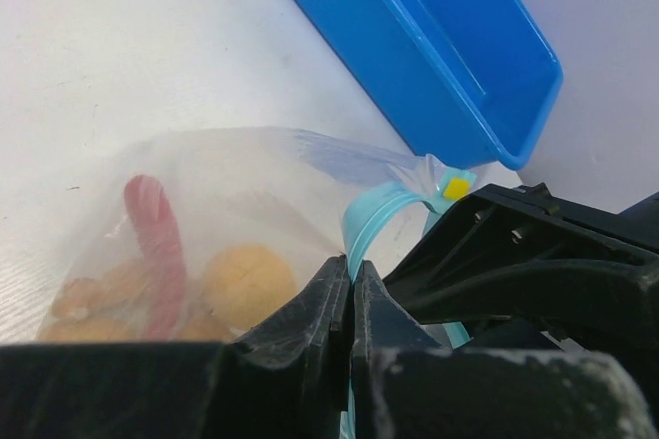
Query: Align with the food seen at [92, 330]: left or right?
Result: Left
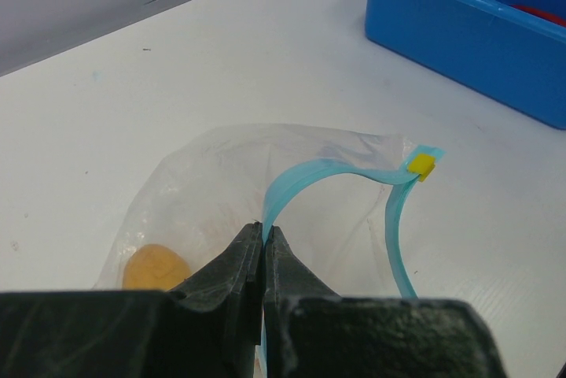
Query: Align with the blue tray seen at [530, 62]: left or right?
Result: Right
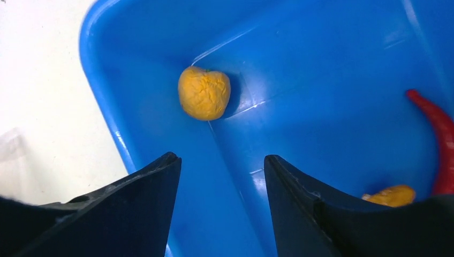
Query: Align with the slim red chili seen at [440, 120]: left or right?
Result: Right
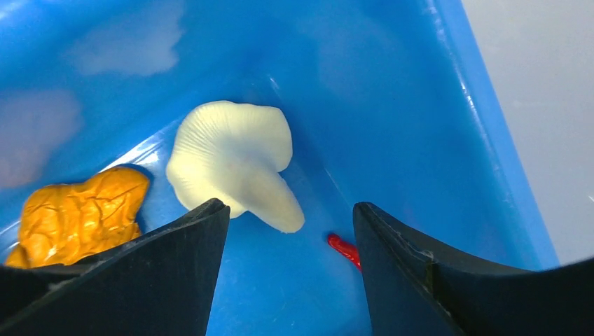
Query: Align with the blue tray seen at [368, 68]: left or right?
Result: Right
